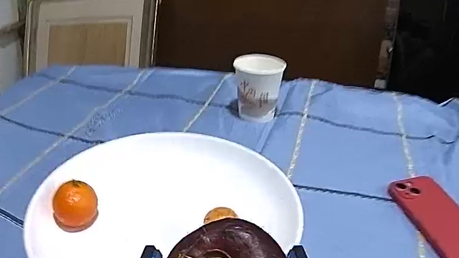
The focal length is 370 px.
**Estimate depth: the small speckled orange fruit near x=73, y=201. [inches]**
12.7 inches.

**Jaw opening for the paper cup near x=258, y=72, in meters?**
0.059 meters.

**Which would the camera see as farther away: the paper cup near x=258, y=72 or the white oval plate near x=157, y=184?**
The paper cup.

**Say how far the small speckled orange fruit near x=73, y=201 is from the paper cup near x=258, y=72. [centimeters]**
29.1 centimeters.

